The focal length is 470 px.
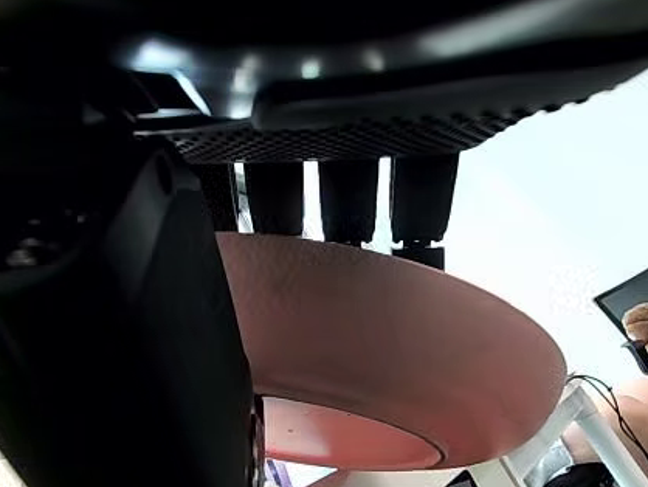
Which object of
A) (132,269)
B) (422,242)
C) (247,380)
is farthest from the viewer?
(422,242)

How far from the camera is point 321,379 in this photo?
0.306 ft

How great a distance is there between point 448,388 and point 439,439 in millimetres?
15

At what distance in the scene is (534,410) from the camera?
0.111 m

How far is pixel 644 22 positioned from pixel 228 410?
0.069 meters

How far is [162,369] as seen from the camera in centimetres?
5.2

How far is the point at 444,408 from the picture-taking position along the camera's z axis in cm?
10.0

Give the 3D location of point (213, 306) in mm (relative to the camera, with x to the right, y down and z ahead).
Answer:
(-16, 9, 65)

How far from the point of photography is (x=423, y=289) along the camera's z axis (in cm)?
9.8

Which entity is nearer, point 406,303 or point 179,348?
point 179,348

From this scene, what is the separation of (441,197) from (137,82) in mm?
76

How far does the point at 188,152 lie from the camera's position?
8.2 centimetres

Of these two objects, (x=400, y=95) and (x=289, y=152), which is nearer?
(x=400, y=95)

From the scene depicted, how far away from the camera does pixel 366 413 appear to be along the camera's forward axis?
9.8 cm

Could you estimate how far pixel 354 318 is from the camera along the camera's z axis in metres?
0.095

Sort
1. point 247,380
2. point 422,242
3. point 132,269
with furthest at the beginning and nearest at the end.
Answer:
point 422,242, point 247,380, point 132,269

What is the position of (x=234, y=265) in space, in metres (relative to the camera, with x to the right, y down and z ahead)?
(-0.019, 0.005, 0.098)

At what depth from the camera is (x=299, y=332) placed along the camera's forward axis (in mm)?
95

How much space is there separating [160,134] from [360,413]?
6.9 centimetres

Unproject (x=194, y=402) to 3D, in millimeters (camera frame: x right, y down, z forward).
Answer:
(-17, 20, 58)

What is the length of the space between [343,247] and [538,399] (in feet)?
0.204

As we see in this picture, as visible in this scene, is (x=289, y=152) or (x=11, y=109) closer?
(x=11, y=109)
